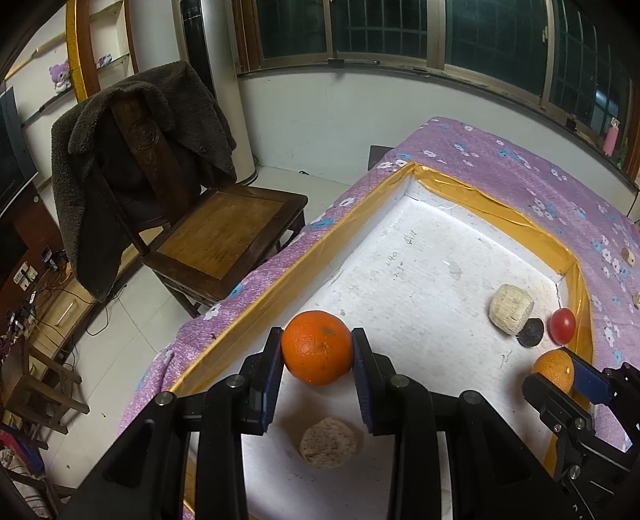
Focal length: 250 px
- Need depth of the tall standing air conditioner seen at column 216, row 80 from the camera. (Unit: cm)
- 105.8 cm
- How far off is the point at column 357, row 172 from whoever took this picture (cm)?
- 147.1 cm
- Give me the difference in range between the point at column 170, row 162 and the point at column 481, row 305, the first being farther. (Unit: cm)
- 42.8 cm
